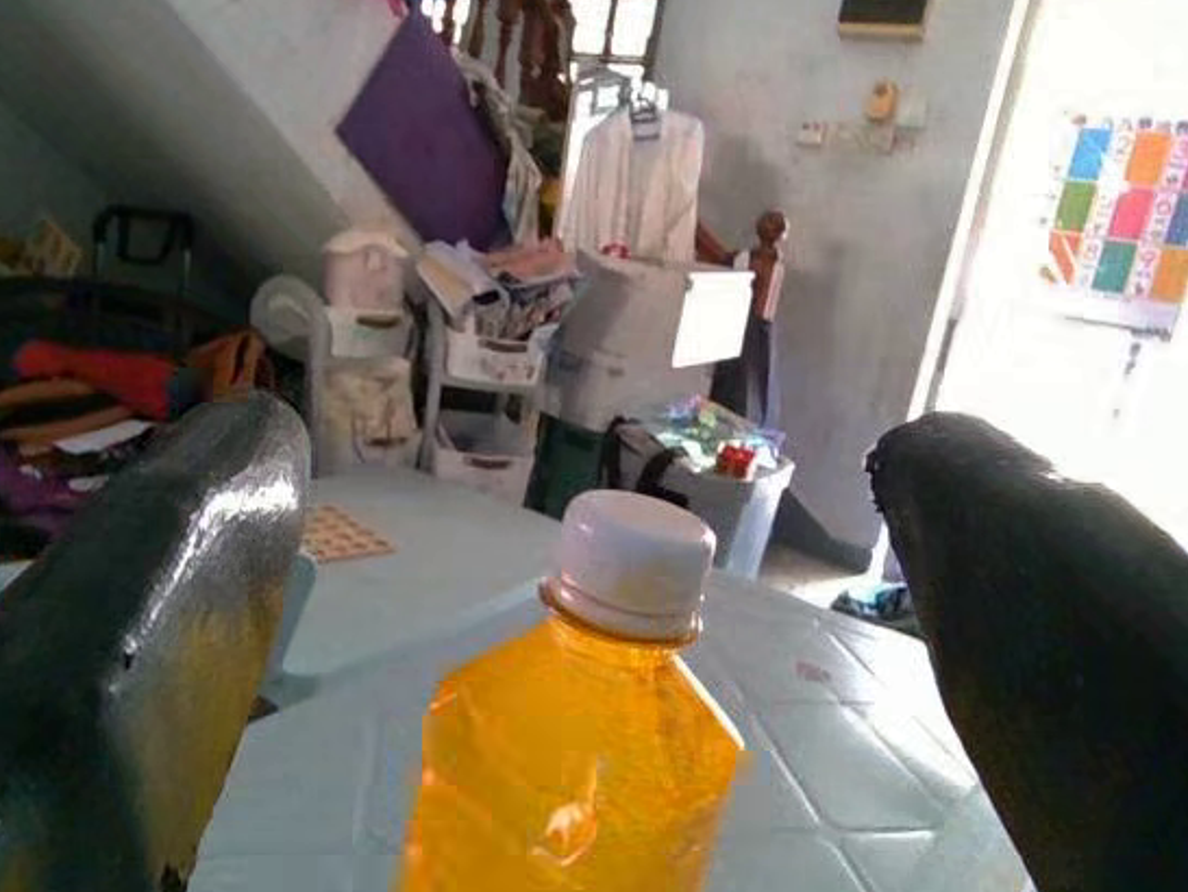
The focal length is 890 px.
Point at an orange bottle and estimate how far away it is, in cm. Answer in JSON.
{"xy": [577, 756], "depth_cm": 14.5}
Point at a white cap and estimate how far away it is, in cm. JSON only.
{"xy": [636, 553], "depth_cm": 14.4}
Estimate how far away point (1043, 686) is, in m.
0.071
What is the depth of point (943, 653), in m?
0.085
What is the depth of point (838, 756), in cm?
48.5
